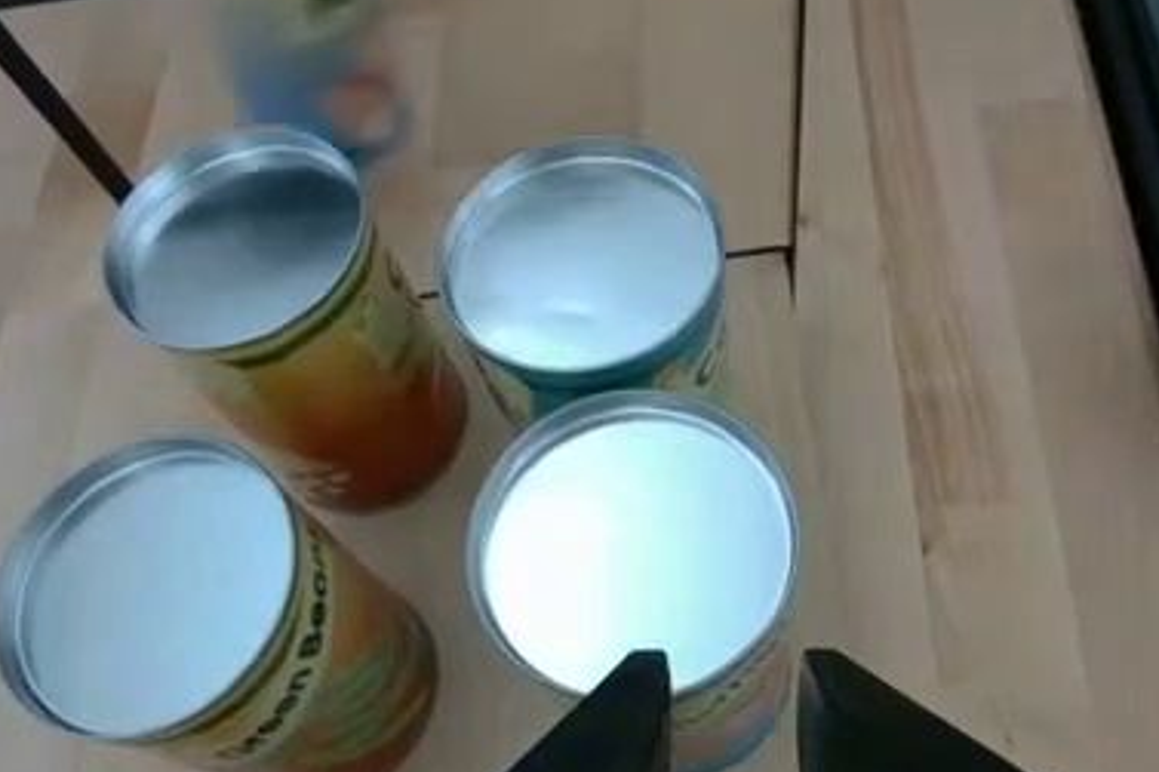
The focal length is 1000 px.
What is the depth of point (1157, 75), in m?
0.41
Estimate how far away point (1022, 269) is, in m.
0.38
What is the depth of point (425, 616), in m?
0.31
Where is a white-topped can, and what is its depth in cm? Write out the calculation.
Pixel: (637, 509)
Endpoints: (566, 694), (749, 428)
Span in pixels = √((749 − 566)² + (694 − 428)²) = 323 px
True span ≈ 6.8 cm
Distance = focal length × true span ÷ span in pixels = 1000 × 6.8 ÷ 323 = 21.1 cm
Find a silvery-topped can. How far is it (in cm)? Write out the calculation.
Pixel: (582, 241)
Endpoints: (445, 294), (719, 259)
Span in pixels = √((719 − 445)² + (294 − 259)²) = 276 px
True span ≈ 6.5 cm
Distance = focal length × true span ÷ span in pixels = 1000 × 6.5 ÷ 276 = 23.6 cm
